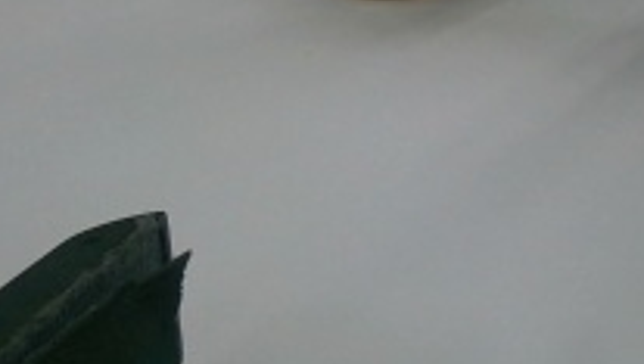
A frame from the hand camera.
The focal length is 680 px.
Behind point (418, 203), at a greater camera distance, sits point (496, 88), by 6.7 cm.
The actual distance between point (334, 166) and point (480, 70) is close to 11.1 cm.
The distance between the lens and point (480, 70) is 33.4 cm.
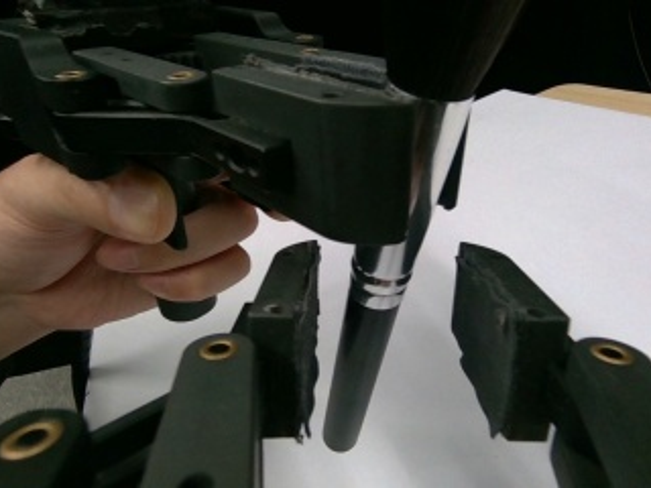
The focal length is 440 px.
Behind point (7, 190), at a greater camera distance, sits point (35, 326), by 6.6 cm.
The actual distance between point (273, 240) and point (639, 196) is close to 27.6 cm.
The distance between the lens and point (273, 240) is 38.2 cm.
